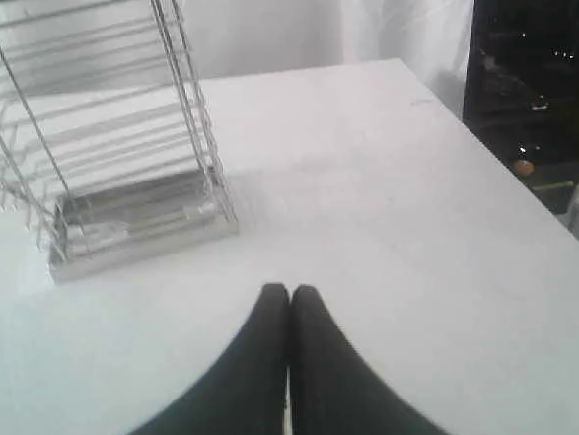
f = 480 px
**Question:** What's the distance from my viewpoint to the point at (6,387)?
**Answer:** 33.3 centimetres

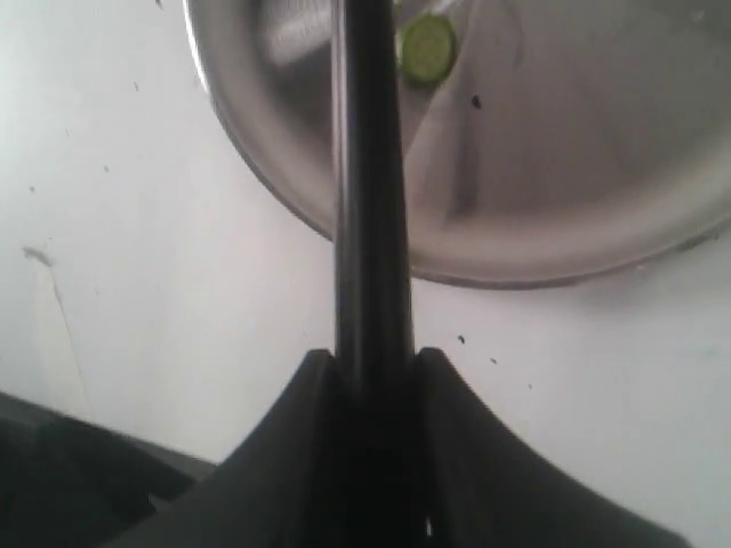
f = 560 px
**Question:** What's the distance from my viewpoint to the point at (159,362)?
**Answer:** 26.2 centimetres

